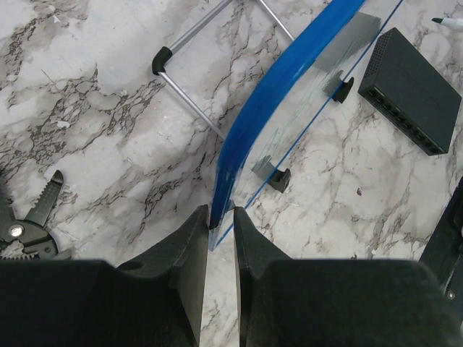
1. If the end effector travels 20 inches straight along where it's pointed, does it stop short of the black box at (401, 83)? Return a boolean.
False
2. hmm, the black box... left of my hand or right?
Right.
